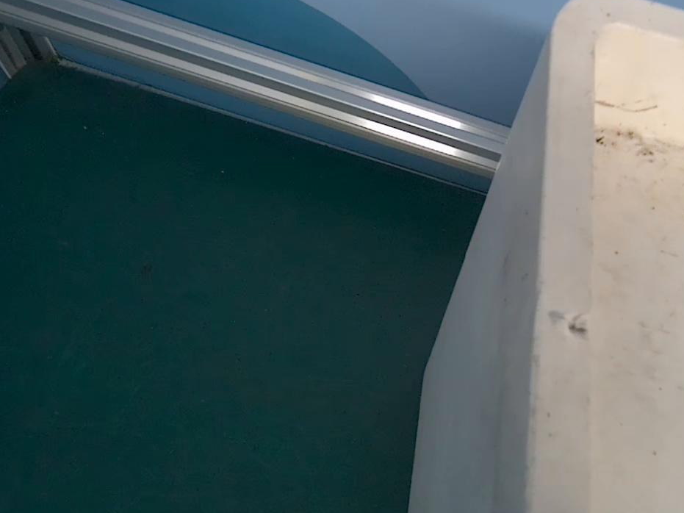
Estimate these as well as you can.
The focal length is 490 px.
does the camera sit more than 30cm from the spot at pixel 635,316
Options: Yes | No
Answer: No
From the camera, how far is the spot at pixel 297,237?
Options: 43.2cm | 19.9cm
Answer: 43.2cm
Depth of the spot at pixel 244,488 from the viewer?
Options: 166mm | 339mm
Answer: 339mm
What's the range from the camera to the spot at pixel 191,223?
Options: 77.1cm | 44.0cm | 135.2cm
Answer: 44.0cm
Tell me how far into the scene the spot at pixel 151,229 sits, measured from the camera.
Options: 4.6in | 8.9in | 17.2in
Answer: 17.2in
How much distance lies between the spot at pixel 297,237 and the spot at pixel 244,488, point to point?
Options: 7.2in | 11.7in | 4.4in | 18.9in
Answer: 7.2in
